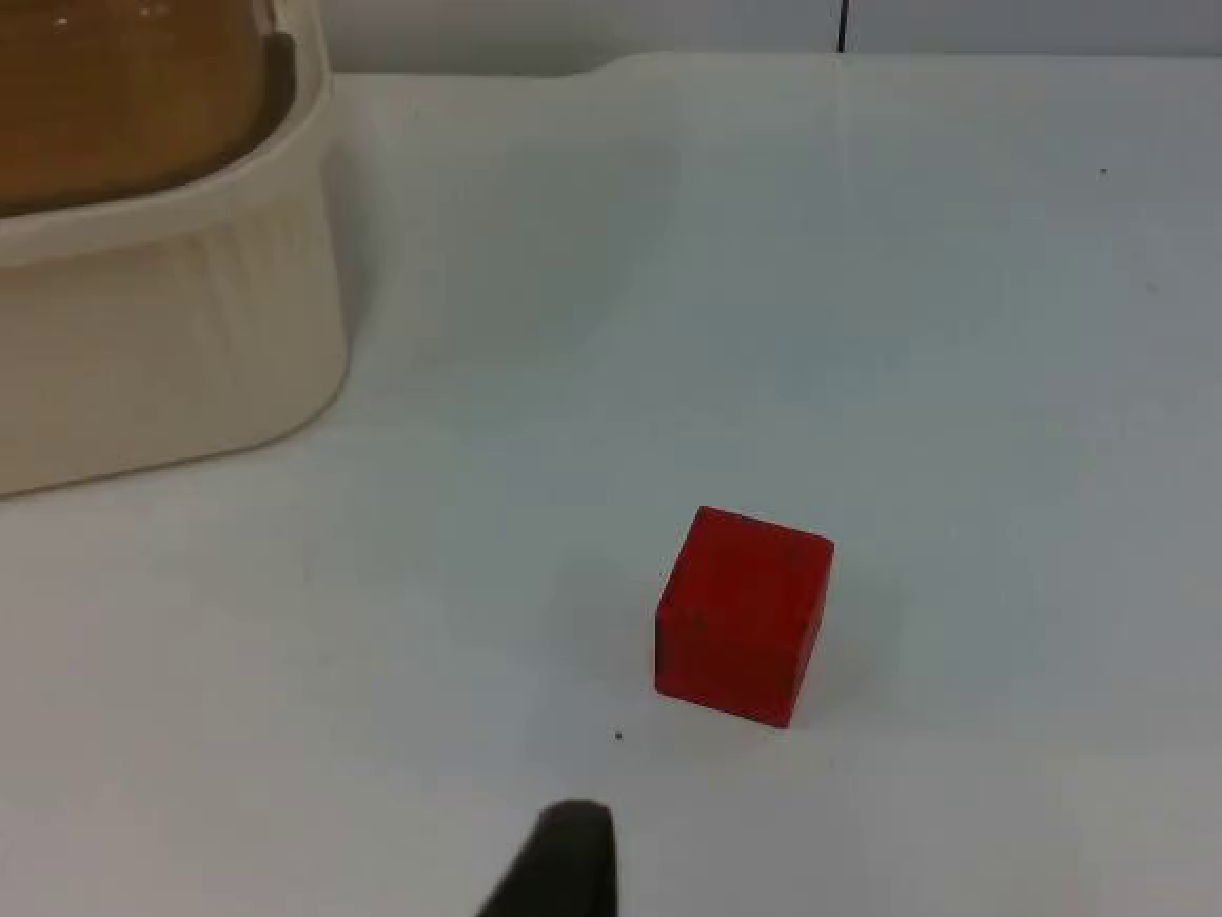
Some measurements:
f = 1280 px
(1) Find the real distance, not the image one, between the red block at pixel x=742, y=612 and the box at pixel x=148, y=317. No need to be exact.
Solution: 0.23 m
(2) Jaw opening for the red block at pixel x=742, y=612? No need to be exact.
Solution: 0.05 m
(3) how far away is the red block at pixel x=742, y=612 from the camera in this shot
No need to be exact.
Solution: 0.41 m
